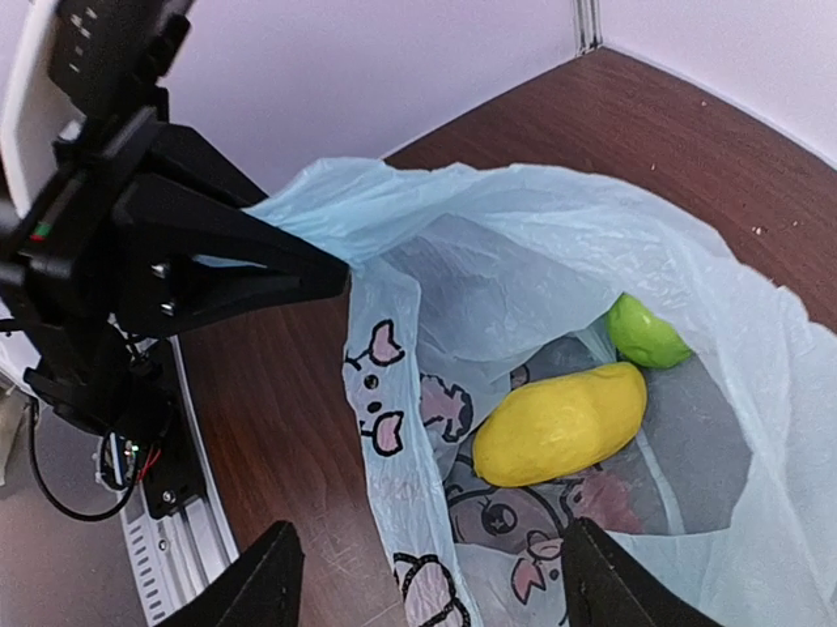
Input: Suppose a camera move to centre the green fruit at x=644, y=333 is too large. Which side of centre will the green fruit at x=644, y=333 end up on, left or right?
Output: left
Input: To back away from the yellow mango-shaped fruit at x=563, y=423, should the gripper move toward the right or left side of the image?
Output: left
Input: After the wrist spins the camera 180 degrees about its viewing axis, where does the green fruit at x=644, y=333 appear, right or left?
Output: left
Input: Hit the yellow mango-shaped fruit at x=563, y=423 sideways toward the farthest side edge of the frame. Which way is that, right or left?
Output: left
